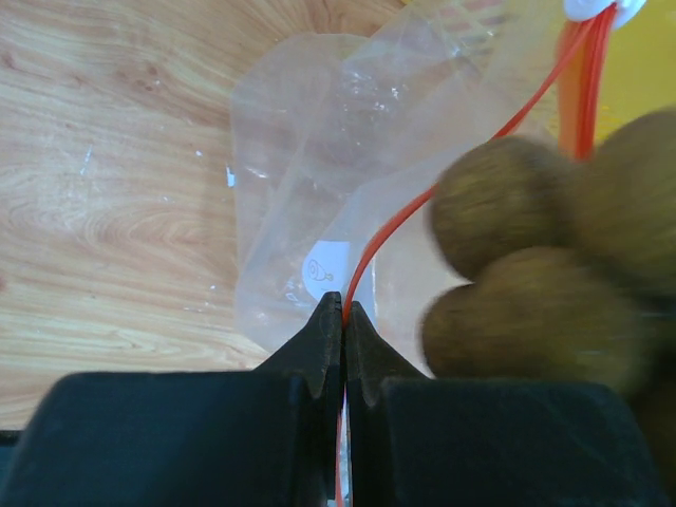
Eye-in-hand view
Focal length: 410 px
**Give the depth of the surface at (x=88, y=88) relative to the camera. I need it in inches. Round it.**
10in

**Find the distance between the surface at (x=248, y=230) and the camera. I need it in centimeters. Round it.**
32cm

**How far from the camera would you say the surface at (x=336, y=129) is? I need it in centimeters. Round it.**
32cm

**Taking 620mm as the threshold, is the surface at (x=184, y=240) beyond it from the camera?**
No

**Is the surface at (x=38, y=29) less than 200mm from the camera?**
No

